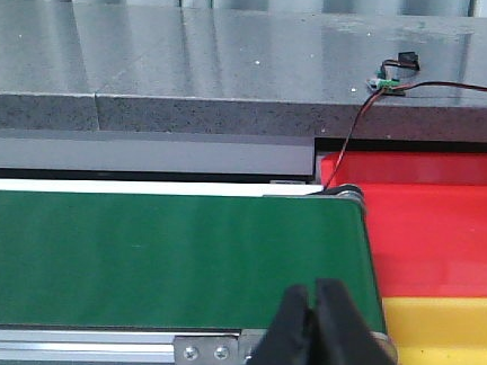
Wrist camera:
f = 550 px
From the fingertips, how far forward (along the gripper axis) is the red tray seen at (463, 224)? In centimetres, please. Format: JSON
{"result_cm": 38.3}

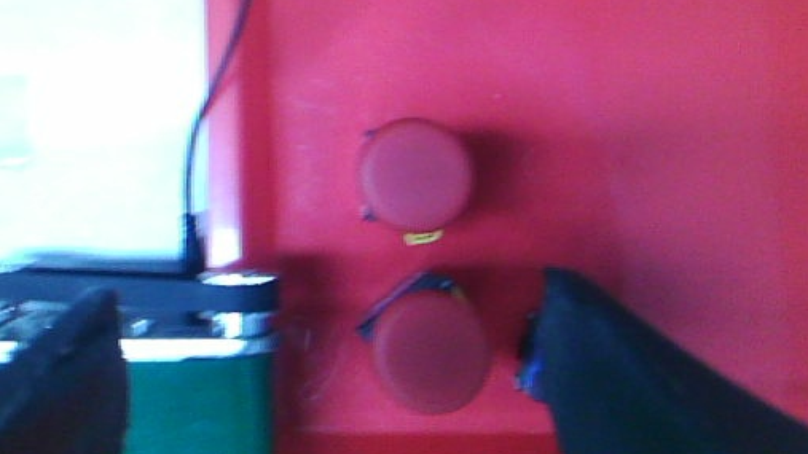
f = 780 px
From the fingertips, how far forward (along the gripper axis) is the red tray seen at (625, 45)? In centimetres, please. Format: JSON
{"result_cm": 22.2}

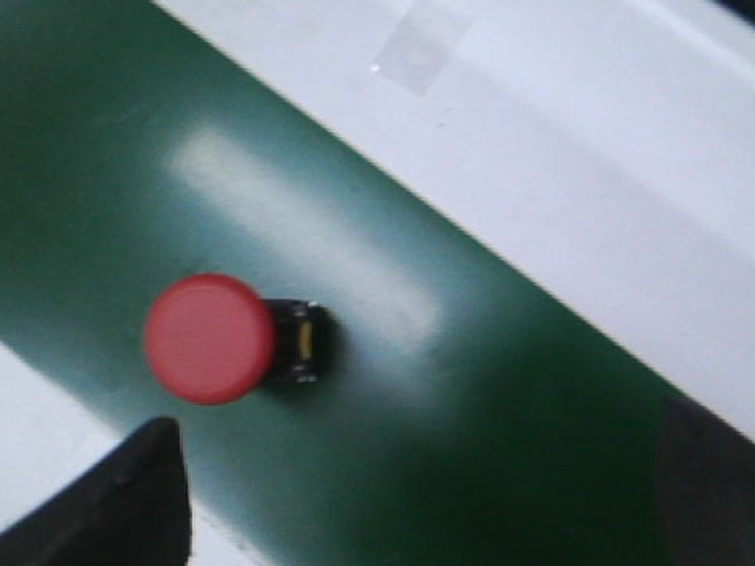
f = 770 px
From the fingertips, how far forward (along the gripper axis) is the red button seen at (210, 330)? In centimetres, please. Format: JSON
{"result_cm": 7.7}

